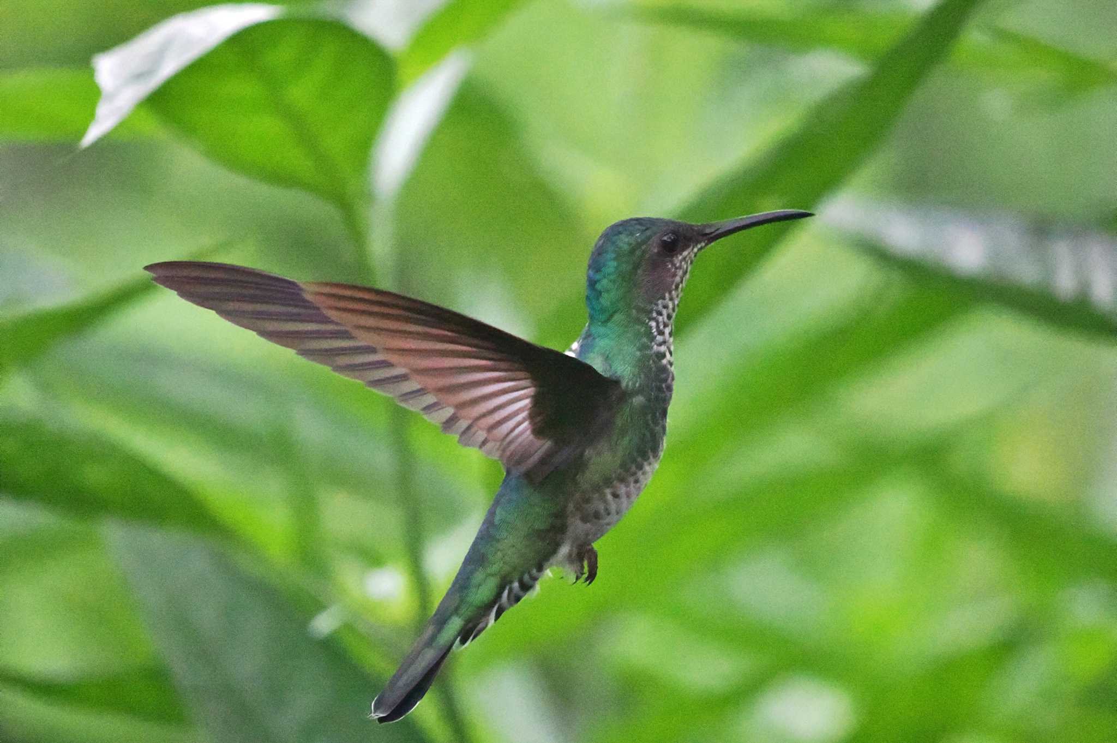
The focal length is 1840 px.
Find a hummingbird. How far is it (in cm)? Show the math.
Location: (503, 406)
Opposite edges: (145, 267), (664, 428)
Apparent span = √((664 − 145)² + (428 − 267)²) = 543 px
Actual span ≈ 8.0 cm
Depth = focal length × actual span / apparent span = 1840 × 8.0 / 543 = 27.1 cm
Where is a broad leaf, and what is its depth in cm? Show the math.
Location: (244, 651)
Opposite edges: (107, 537), (420, 739)
Apparent span = √((420 − 107)² + (739 − 537)²) = 373 px
Actual span ≈ 7.8 cm
Depth = focal length × actual span / apparent span = 1840 × 7.8 / 373 = 38.5 cm
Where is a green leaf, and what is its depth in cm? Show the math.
Location: (259, 93)
Opposite edges: (96, 59), (380, 120)
Apparent span = √((380 − 96)² + (120 − 59)²) = 290 px
Actual span ≈ 5.1 cm
Depth = focal length × actual span / apparent span = 1840 × 5.1 / 290 = 32.4 cm
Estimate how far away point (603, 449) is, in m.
0.273
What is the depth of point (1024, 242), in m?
0.401
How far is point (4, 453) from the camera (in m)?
0.359
